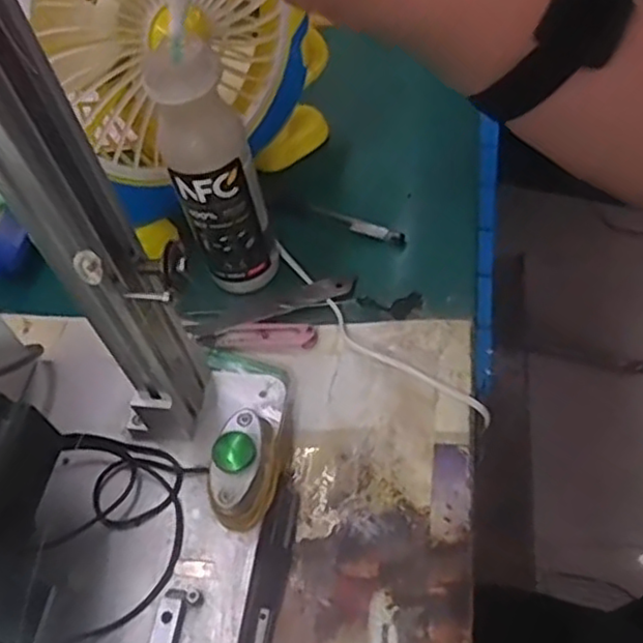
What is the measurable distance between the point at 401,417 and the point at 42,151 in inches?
9.93

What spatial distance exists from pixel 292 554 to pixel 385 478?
6.8cm

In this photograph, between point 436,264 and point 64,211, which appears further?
point 436,264

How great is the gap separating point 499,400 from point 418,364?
0.857m

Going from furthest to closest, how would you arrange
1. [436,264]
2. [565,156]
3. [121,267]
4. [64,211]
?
1. [436,264]
2. [565,156]
3. [121,267]
4. [64,211]

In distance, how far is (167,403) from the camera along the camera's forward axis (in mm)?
380

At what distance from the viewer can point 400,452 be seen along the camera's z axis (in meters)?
0.402

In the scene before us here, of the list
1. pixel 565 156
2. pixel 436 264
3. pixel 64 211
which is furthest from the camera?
pixel 436 264

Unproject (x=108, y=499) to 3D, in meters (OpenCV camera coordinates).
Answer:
(-0.123, 0.103, 0.392)

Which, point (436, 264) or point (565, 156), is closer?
point (565, 156)

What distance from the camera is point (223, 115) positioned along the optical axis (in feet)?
1.310

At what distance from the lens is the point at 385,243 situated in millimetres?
493

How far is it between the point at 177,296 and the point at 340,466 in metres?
0.183

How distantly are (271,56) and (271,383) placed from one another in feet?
0.783

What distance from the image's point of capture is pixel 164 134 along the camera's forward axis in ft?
1.299

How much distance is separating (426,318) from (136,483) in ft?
0.680

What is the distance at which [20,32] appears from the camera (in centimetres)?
23.4

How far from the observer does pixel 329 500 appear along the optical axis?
1.304ft

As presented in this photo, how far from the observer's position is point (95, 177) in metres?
0.287

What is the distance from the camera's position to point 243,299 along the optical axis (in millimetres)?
490

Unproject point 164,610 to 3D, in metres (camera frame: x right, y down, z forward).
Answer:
(-0.081, 0.148, 0.349)

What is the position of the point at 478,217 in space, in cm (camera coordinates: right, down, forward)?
(11.5, -7.6, 49.8)
